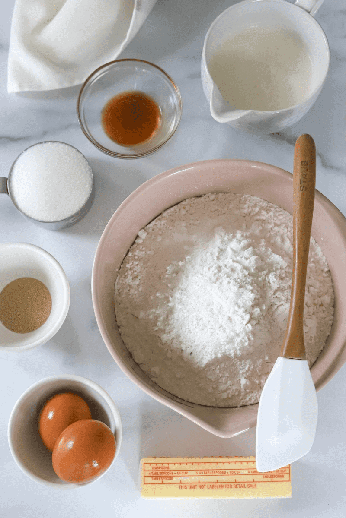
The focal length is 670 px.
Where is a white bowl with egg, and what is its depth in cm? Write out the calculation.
Pixel: (30, 432)
Edges: (15, 461), (97, 385)
Apparent span = √((97 - 15)² + (461 - 385)²) = 112 px
Real span ≈ 8.6 cm
Distance = focal length × real span / apparent span = 670 × 8.6 / 112 = 51.4 cm
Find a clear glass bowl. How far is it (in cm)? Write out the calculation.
Pixel: (124, 83)
Edges: (77, 109), (180, 97)
Apparent span = √((180 - 77)² + (109 - 97)²) = 104 px
Real span ≈ 8.9 cm
Distance = focal length × real span / apparent span = 670 × 8.9 / 104 = 57.3 cm
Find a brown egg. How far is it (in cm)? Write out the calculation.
Pixel: (83, 451)
Edges: (59, 476), (107, 426)
Apparent span = √((107 - 59)² + (476 - 426)²) = 69 px
Real span ≈ 5.1 cm
Distance = focal length × real span / apparent span = 670 × 5.1 / 69 = 49.5 cm
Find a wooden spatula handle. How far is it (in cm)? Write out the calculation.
Pixel: (300, 241)
Edges: (294, 356), (306, 134)
Apparent span = √((306 - 294)² + (356 - 134)²) = 222 px
Real span ≈ 15.8 cm
Distance = focal length × real span / apparent span = 670 × 15.8 / 222 = 47.7 cm
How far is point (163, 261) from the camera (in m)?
0.525
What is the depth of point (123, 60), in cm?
55.9
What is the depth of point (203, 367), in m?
0.509
